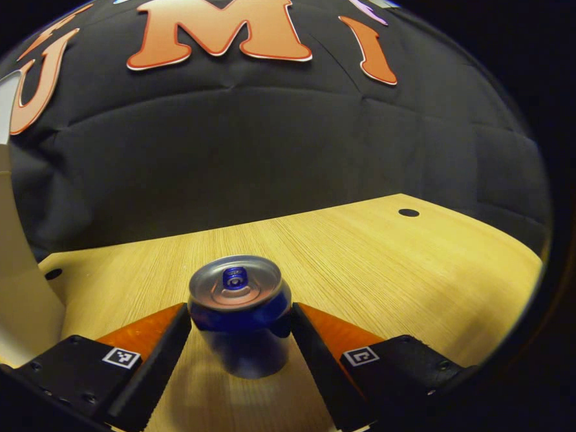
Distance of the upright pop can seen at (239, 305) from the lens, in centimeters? 9.8 cm
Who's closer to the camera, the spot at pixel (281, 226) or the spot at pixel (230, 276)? the spot at pixel (230, 276)
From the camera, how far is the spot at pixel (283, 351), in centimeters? 12.8 cm
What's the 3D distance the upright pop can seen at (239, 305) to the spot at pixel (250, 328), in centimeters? 1.6 cm
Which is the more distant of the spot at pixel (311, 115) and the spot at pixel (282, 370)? the spot at pixel (311, 115)
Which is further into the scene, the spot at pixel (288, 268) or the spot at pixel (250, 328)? the spot at pixel (288, 268)
